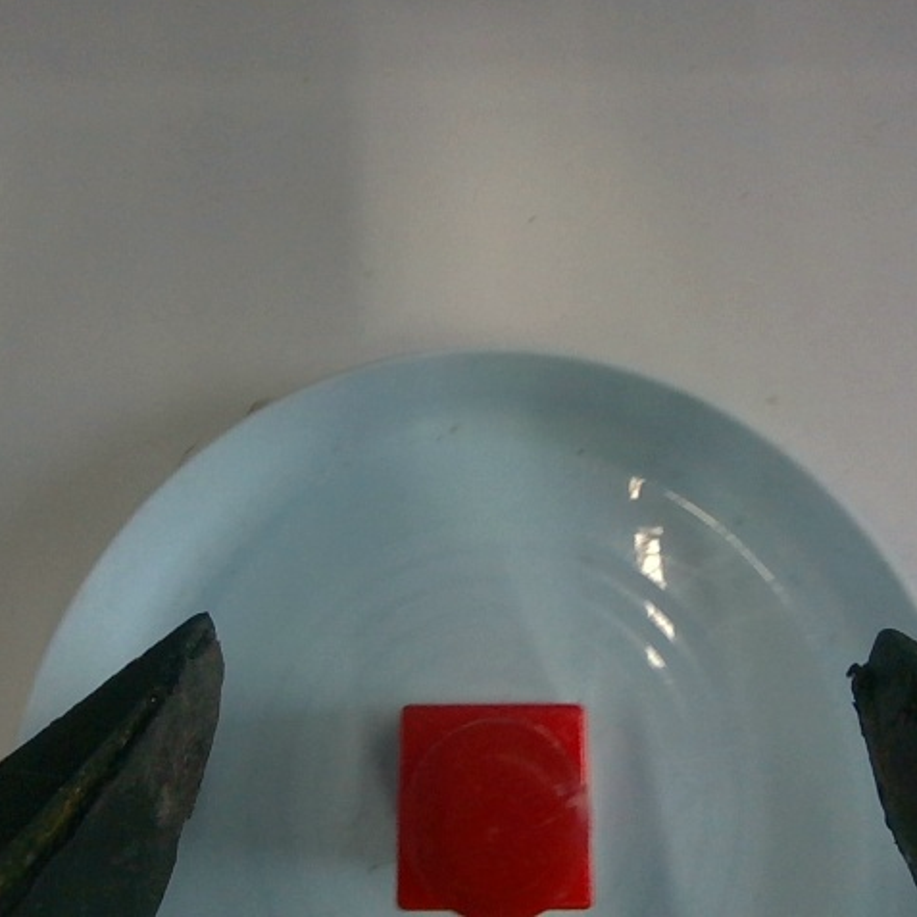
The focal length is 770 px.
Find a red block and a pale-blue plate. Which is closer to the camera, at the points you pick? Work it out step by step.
Red block: at (495, 808), depth ≈ 10.7 cm
Pale-blue plate: at (477, 495), depth ≈ 17.9 cm
Comparison: 10.7 < 17.9
Closer: red block
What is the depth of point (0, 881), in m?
0.060
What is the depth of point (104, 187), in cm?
21.5
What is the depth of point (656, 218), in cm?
21.3
